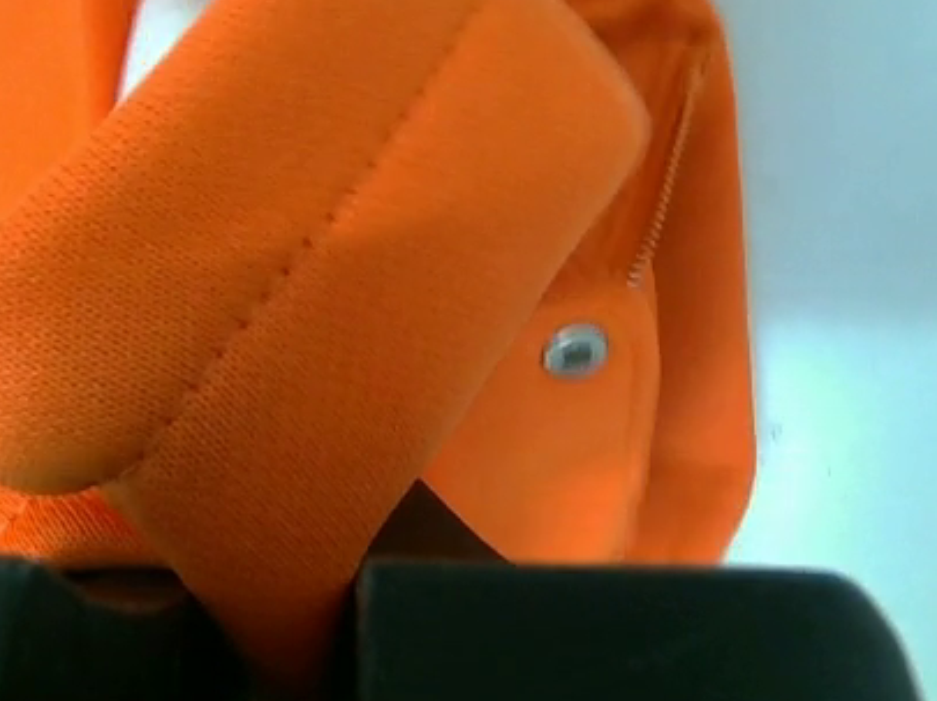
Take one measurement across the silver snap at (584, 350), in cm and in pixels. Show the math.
Real span: about 2.0 cm
Endpoints: (544, 350), (607, 350)
Apparent span = 607 - 544 = 63 px
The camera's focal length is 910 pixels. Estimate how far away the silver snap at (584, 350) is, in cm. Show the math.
Depth = focal length * real span / apparent span = 910 * 2.0 / 63 = 28.9 cm
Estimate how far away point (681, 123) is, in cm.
27.9
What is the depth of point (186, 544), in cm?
7.3
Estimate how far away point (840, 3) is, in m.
0.286
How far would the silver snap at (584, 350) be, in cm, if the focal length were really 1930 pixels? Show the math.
Depth = focal length * real span / apparent span = 1930 * 2.0 / 63 = 61.3 cm
